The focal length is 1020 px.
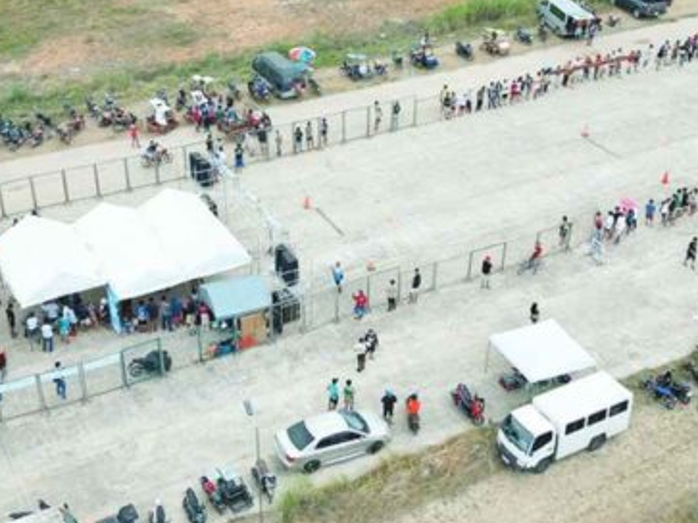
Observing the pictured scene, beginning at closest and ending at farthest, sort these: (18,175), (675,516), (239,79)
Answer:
(675,516)
(18,175)
(239,79)

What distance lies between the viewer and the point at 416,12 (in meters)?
54.3

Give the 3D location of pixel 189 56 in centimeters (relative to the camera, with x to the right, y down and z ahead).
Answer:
(-763, -977, 4893)

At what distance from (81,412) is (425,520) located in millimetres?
9424

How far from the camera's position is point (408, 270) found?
32.6m

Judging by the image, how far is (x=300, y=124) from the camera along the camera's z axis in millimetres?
42031

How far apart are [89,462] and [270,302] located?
271 inches

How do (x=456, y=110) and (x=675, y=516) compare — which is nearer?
(x=675, y=516)

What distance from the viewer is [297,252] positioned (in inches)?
1317

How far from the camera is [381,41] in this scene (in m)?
50.6

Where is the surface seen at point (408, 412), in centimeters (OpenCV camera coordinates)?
(151, 382, 2564)

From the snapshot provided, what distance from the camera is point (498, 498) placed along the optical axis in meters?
24.1

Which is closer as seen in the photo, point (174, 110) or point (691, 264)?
point (691, 264)

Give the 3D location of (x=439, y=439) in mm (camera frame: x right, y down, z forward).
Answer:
(2291, 4515, 25682)

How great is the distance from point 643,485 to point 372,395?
7.27m

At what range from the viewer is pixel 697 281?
32103 mm

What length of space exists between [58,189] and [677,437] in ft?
75.2

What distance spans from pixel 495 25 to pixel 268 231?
76.0 feet

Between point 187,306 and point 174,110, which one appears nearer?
point 187,306

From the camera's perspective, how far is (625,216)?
34.0 meters

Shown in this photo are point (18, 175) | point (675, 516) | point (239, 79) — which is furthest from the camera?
point (239, 79)

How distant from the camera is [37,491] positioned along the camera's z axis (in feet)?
78.2

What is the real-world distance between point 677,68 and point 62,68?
2847 cm
